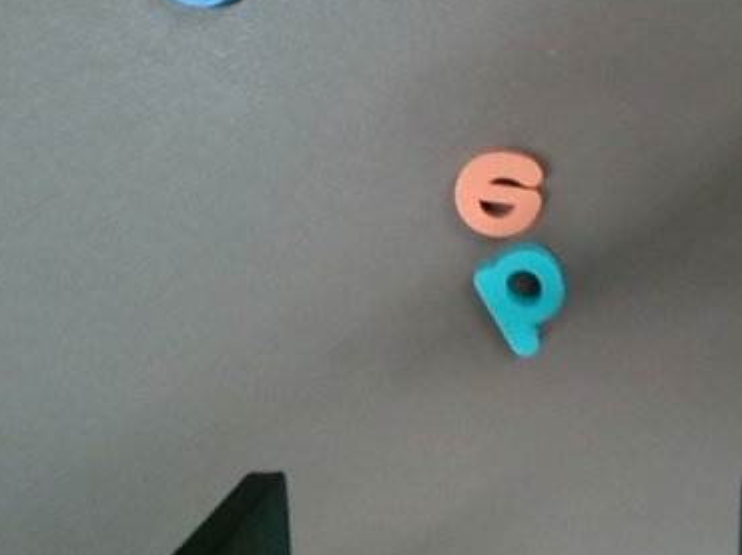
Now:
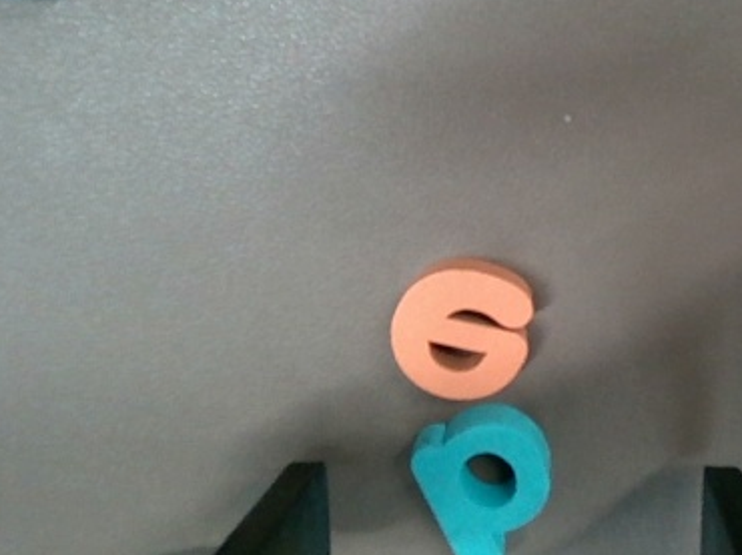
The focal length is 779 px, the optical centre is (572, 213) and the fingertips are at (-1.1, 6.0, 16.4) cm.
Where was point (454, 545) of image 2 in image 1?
[506, 334]
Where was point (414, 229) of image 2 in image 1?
[462, 131]
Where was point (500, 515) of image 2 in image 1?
[534, 312]
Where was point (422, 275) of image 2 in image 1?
[471, 159]
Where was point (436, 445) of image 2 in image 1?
[488, 268]
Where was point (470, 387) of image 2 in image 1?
[507, 228]
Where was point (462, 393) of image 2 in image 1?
[502, 232]
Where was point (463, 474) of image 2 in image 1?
[507, 287]
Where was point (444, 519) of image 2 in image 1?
[497, 317]
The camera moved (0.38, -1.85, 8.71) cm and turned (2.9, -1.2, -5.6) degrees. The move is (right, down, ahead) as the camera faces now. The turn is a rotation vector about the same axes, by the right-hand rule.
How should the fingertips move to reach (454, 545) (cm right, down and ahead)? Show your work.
In image 1: (506, 334)
Lens distortion: small
Without the rotation = (506, 334) rotated by (-2.9, 1.2, 5.6) degrees = (508, 368)
Disparity in y = 368 − 545 = -177 px
Pixels from centre = 368 − 213 = 155 px
Depth = (focal length × move down − pixels from centre × move ahead) ÷ disparity = (779 × (-1.85) − 155 × 8.71) ÷ (-177) = (-1441.15 − 1350.05) ÷ (-177) = -2791.2 ÷ (-177) = 15.8 cm
Right of the camera = (x − centre x) × depth ÷ focal length = (454 − 572) × 15.8 ÷ 779 = -2.4 cm
Down from the camera = (y − centre y) × depth ÷ focal length = (545 − 213) × 15.8 ÷ 779 = 6.7 cm
From the fingertips = (right, down, depth) − fingertips = (-2.4, 6.7, 15.8) − (-1.1, 6.0, 16.4) = (-1.3, 0.7, -0.6) cm
Would closing now pinch that exact spot? yes
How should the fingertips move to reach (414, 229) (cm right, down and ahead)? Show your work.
In image 1: (462, 131)
Lens distortion: small
Without the rotation = (462, 131) rotated by (-2.9, 1.2, 5.6) degrees = (486, 161)
Disparity in x = 486 − 414 = 72 px
Pixels from centre = 486 − 572 = -86 px
Depth = (focal length × move right − pixels from centre × move ahead) ÷ disparity = (779 × 0.38 − (-86) × 8.71) ÷ 72 = (296.02 − (-749.06)) ÷ 72 = 1045.08 ÷ 72 = 14.5 cm
Right of the camera = (x − centre x) × depth ÷ focal length = (414 − 572) × 14.5 ÷ 779 = -2.9 cm
Down from the camera = (y − centre y) × depth ÷ focal length = (229 − 213) × 14.5 ÷ 779 = 0.3 cm
From the fingertips = (right, down, depth) − fingertips = (-2.9, 0.3, 14.5) − (-1.1, 6.0, 16.4) = (-1.8, -5.7, -1.9) cm
Would closing now pinch that exact spot? no
